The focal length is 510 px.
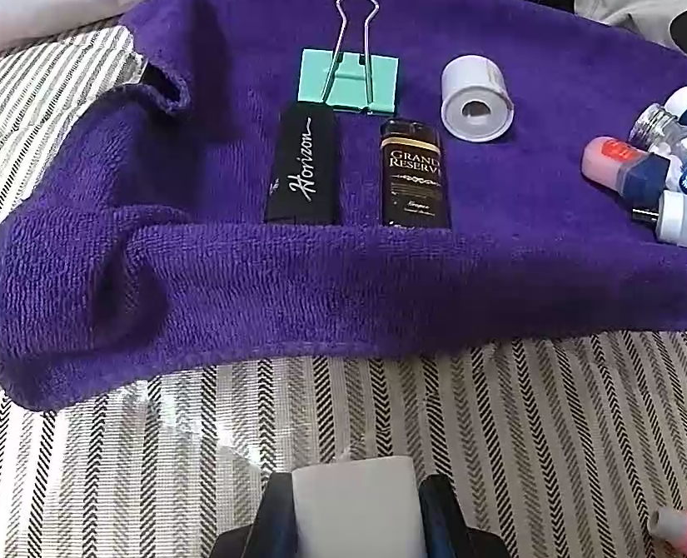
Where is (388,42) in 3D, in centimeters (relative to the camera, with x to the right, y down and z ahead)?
(2.3, -13.0, 25.8)

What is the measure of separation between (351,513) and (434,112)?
0.588 ft

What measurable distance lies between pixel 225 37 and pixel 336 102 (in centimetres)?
7.9

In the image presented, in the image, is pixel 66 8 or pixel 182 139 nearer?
pixel 182 139

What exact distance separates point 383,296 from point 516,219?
8.1 cm

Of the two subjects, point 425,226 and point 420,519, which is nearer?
point 420,519

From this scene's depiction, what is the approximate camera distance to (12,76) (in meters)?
0.233

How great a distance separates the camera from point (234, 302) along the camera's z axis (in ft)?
0.426

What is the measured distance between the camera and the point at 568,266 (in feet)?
0.440

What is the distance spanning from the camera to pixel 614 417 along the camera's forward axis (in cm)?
14.4

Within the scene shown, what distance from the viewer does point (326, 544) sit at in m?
0.093

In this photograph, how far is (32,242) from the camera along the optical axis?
10.4cm

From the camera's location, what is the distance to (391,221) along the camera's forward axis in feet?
0.534

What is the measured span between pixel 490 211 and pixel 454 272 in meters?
0.066

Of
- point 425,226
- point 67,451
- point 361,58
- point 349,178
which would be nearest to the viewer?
point 67,451

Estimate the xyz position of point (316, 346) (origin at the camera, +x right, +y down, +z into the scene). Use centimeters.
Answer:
(-0.8, 1.9, 14.2)

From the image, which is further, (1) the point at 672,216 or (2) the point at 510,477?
(1) the point at 672,216

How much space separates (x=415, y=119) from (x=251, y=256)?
124 millimetres

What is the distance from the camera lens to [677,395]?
15.1 centimetres

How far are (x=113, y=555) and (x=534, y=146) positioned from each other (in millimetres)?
225

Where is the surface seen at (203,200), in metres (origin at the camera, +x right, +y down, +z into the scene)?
(-0.047, -0.028, 0.169)

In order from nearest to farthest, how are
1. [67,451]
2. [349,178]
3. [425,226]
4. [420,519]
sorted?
[420,519] → [67,451] → [425,226] → [349,178]

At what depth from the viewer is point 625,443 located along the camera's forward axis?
13.9cm
